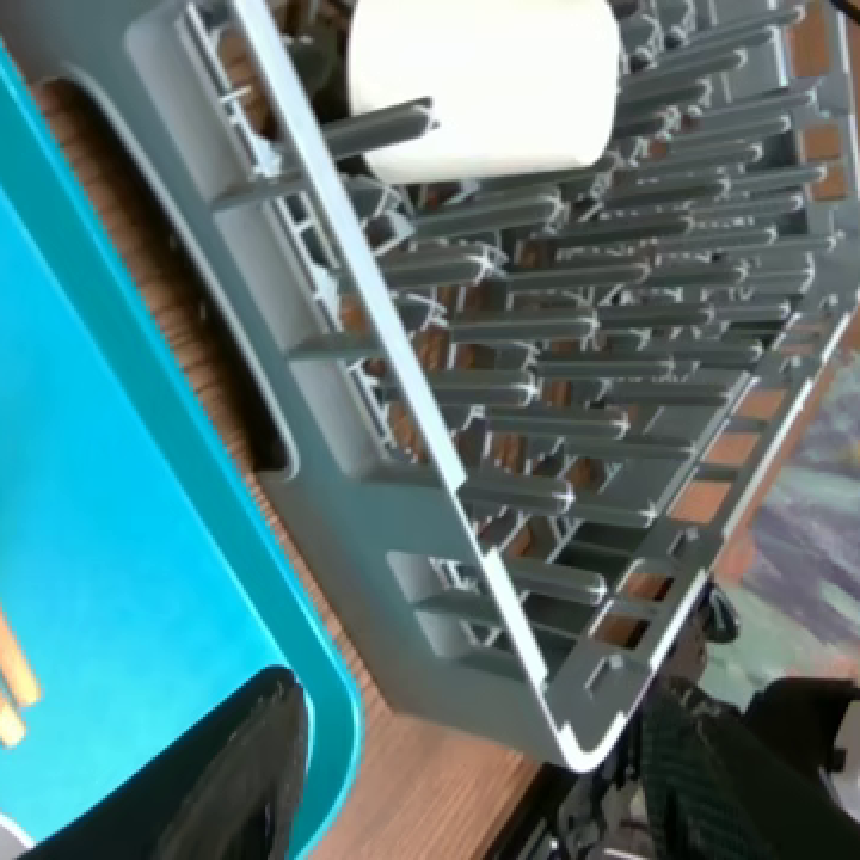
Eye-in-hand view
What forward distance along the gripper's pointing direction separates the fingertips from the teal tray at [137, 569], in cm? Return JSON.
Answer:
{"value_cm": 15.5}
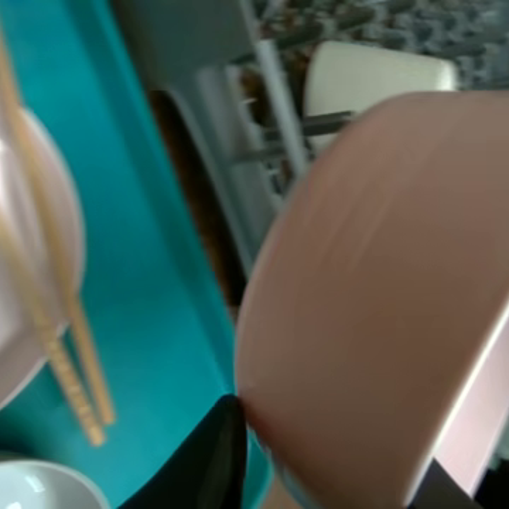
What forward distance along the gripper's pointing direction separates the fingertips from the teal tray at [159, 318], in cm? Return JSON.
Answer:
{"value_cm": 17.2}
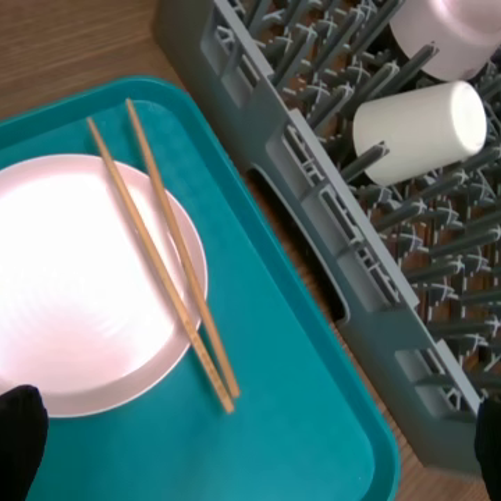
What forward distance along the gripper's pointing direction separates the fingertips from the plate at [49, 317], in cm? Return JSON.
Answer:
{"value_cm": 19.8}
